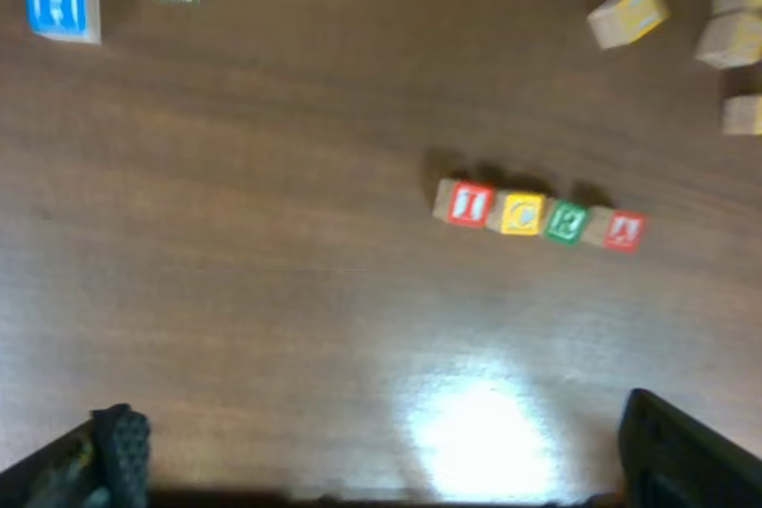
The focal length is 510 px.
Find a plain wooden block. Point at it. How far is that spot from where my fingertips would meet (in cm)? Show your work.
Where the fingertips would meet: at (363, 430), depth ≈ 9.5 cm
Plain wooden block: at (761, 113), depth ≈ 40.8 cm
Ahead = object depth − fingertip depth = 40.8 − 9.5 = 31.3 cm
Right of the fingertips ≈ 32.3 cm
Down from the fingertips ≈ -14.7 cm
Distance = √(ahead² + right² + down²) = √(31.3² + 32.3² + (-14.7)²) = 47.3 cm
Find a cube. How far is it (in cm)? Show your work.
Position in the image: (741, 33)
Opposite edges: (734, 13), (741, 65)
Apparent size = √((741 − 734)² + (65 − 13)²) = 52 px
Real size ≈ 4.0 cm
Distance from the camera = focal length × real size ÷ apparent size = 510 × 4.0 ÷ 52 = 39.2 cm
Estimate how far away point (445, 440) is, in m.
0.453
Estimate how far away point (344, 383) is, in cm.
41.8
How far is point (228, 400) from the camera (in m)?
0.400
